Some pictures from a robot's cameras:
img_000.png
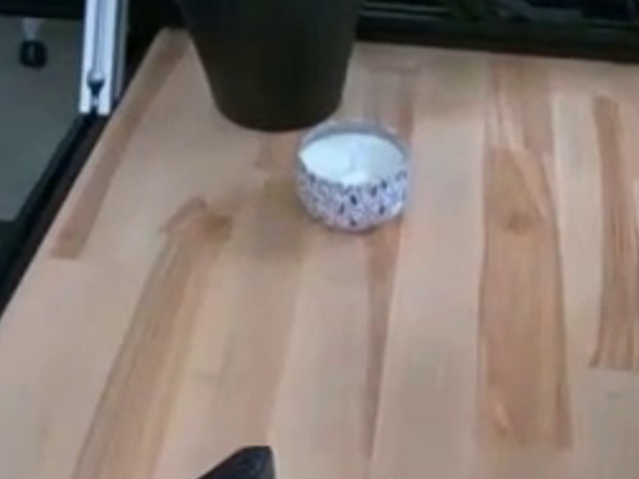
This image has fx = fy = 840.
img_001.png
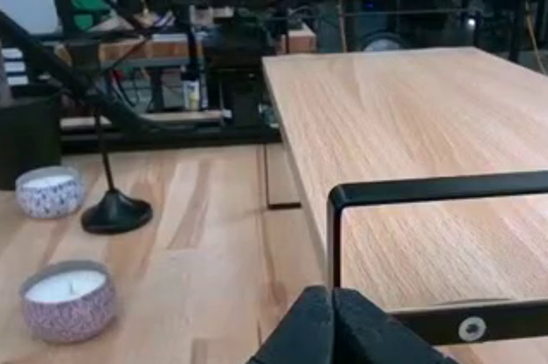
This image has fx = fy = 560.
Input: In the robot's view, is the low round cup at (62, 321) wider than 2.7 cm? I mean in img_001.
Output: Yes.
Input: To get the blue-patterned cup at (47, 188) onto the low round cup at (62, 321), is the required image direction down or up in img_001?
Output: Down.
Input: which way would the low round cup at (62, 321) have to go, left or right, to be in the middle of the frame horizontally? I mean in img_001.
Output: Right.
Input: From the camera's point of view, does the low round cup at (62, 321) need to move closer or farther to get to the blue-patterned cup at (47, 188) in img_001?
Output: Farther.
